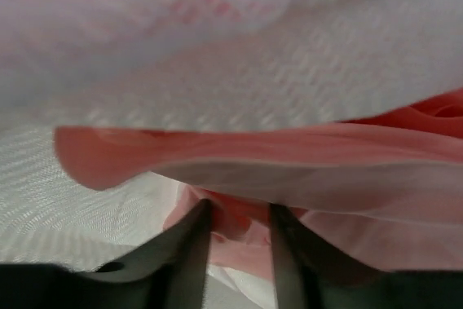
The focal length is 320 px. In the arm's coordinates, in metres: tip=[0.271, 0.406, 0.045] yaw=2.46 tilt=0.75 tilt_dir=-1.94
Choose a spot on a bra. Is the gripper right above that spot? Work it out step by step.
Bra: at (451, 118)
Spot straight below the gripper: (239, 205)
Offset right in the picture ≈ 0.087 m
Offset up in the picture ≈ 0.041 m
Picture right, in the arm's axes = (cos(yaw), sin(yaw)) = (cos(2.46), sin(2.46)) = (-0.777, 0.630)
Picture up, in the arm's axes = (-sin(yaw), cos(yaw)) = (-0.630, -0.777)
Move = offset right × picture right + offset up × picture up = 0.087 × (-0.777, 0.630) + 0.041 × (-0.630, -0.777) = (-0.093, 0.023) m
Target = tip + move = (0.271, 0.406) + (-0.093, 0.023) = (0.178, 0.429) m
Length of the move = √((-0.093)² + 0.023²) = 0.096 m
Lined up (within 0.02 m)? 0.096 ≥ 0.02, so no
